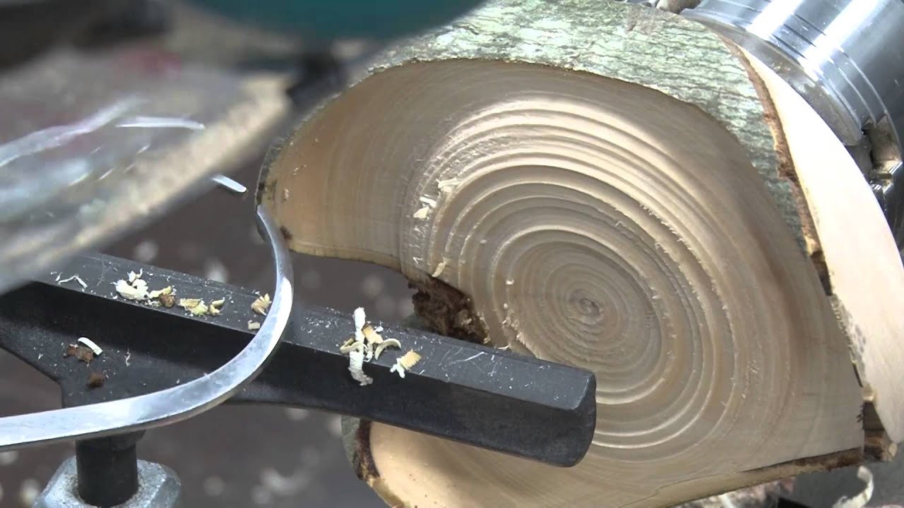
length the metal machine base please about 50 mm
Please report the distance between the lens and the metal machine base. about 492 mm
